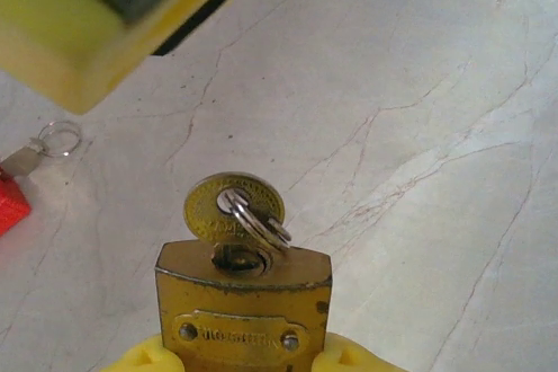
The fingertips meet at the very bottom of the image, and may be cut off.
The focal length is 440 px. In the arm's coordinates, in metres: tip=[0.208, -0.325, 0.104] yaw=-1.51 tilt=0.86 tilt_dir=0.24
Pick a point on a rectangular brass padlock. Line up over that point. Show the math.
Rectangular brass padlock: pixel (241, 333)
Spot straight below the gripper: (249, 367)
Gap right in the picture ≈ 0.003 m
Gap up in the picture ≈ 0.005 m
Picture right, in the arm's axes = (cos(yaw), sin(yaw)) = (cos(-1.51), sin(-1.51)) = (0.061, -0.998)
Picture up, in the arm's axes = (-sin(yaw), cos(yaw)) = (0.998, 0.061)
Move = gap right * picture right + gap up * picture up = 0.003 * (0.061, -0.998) + 0.005 * (0.998, 0.061) = (0.005, -0.003) m
Goal = tip + move = (0.208, -0.325) + (0.005, -0.003) = (0.213, -0.328) m
Distance to move = sqrt(0.005^2 + (-0.003)^2) = 0.006 m
Lined up to begin with (within 0.02 m)? 0.006 < 0.02, so yes
